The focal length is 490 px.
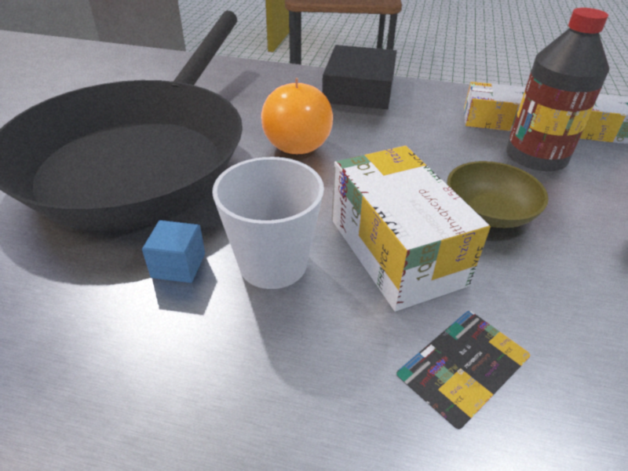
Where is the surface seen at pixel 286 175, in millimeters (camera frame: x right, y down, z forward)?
(-22, -48, 391)

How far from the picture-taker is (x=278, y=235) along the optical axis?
0.34m

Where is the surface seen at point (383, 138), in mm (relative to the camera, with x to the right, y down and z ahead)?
(81, -113, 564)

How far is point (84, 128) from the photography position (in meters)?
0.55

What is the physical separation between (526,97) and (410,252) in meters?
0.27

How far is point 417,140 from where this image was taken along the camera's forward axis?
0.56 meters

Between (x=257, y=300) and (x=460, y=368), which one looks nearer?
(x=460, y=368)

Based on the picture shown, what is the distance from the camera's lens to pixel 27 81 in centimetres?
66.2

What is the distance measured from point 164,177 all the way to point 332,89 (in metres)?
0.25

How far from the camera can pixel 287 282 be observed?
389 mm

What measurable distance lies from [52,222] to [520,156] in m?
0.47

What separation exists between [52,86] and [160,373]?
49.8 centimetres

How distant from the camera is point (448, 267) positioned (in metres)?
0.36

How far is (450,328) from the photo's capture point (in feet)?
1.19

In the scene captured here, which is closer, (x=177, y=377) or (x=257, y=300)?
(x=177, y=377)

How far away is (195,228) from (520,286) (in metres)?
0.27

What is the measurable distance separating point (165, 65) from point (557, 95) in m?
0.52

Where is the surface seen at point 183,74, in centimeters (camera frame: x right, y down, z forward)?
(-15.5, -19.1, 57.4)

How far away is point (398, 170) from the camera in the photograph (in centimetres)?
40.1

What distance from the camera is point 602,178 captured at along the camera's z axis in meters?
0.51

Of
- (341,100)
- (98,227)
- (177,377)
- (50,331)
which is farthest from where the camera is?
(341,100)

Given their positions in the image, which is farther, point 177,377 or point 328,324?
point 328,324

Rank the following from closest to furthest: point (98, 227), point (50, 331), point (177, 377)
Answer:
point (177, 377), point (50, 331), point (98, 227)
